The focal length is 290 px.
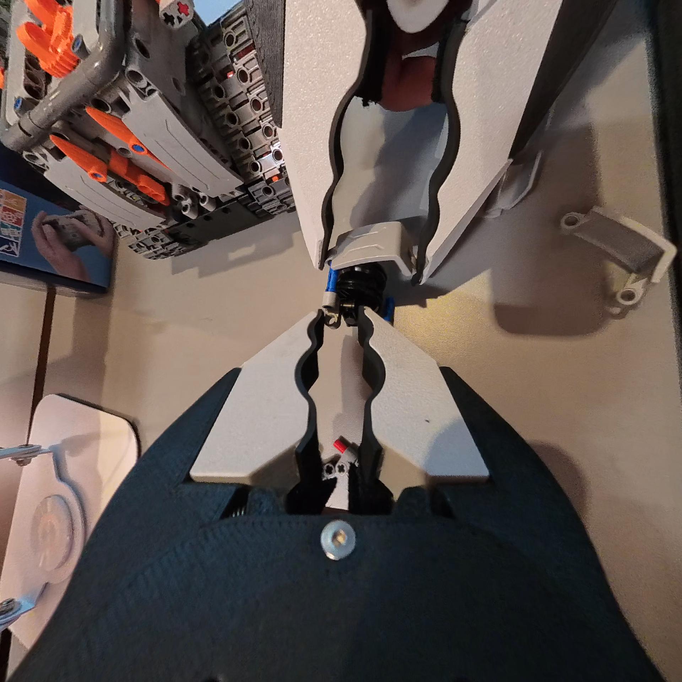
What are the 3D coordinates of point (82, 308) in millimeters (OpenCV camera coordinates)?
(-268, -34, 296)

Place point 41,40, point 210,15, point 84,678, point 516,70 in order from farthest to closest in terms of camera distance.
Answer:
point 210,15 > point 41,40 > point 516,70 > point 84,678

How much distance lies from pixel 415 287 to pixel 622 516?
140mm

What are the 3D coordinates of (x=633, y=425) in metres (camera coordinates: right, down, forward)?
(0.128, 0.037, 0.125)

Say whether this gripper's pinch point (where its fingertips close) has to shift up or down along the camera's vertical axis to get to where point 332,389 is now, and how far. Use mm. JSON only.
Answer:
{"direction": "down", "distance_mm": 46}

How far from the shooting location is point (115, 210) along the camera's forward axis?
0.562ft

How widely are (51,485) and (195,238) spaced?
0.906ft

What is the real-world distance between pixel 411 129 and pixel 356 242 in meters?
0.099

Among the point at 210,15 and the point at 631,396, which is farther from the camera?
the point at 210,15

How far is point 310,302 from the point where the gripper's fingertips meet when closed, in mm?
48

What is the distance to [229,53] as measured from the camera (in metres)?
0.137

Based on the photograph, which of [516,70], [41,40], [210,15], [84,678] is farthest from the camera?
[210,15]

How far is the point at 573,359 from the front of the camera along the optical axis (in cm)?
13.6

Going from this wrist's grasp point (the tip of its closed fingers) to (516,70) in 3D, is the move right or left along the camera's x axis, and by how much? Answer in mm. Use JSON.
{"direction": "right", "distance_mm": 52}

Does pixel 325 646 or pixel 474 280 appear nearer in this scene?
pixel 325 646

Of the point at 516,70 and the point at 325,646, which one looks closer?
the point at 325,646

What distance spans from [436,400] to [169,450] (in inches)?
2.77

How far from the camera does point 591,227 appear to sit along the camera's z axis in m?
0.129

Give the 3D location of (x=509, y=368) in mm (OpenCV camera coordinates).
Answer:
(86, 14, 146)

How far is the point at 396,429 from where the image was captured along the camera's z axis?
0.073m

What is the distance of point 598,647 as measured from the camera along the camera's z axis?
0.039 m

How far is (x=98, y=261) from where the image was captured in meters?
0.272

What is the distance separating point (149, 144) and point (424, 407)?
16.9 centimetres

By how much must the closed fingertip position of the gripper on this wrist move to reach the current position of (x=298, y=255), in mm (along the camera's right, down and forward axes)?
(-30, -45, 51)

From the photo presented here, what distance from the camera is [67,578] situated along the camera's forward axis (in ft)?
0.832

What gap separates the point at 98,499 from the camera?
0.249m

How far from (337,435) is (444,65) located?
174 mm
